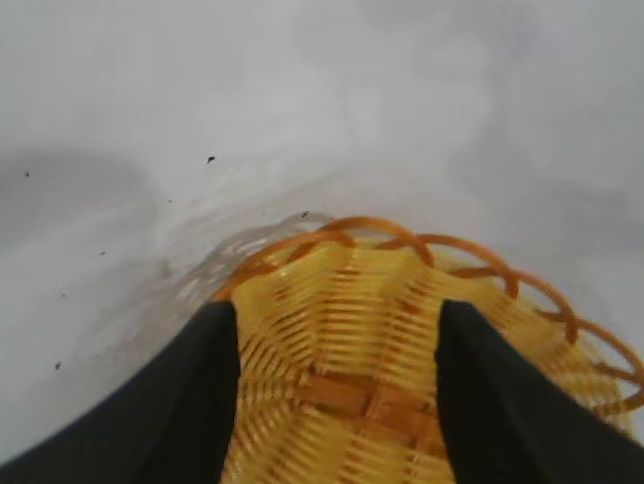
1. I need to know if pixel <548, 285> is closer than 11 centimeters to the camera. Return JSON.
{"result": false}
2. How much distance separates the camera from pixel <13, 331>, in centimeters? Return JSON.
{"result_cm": 21.7}
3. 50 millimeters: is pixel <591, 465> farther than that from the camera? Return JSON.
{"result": true}
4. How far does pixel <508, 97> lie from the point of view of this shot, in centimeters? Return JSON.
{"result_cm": 26.6}
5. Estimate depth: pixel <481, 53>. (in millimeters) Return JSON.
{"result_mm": 263}
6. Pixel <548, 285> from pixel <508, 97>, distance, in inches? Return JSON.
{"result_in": 3.1}
